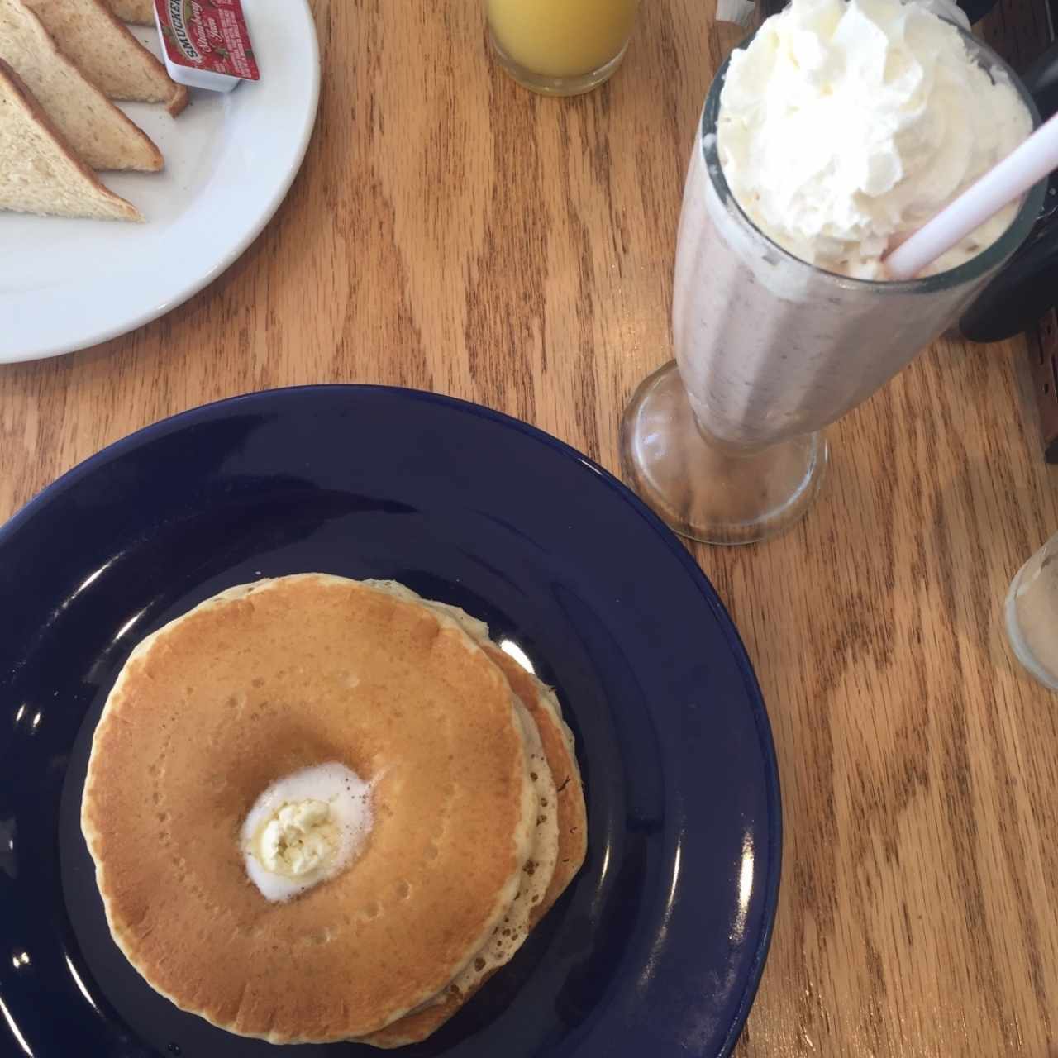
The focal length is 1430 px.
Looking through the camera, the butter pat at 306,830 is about 0.434 m away.
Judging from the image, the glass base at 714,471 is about 0.074 m long.
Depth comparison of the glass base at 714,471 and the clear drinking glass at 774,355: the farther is the glass base.
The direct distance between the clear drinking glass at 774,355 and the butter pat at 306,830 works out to 0.199 m.
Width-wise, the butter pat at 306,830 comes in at 0.046 m.
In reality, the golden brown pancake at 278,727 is 0.141 m wide.
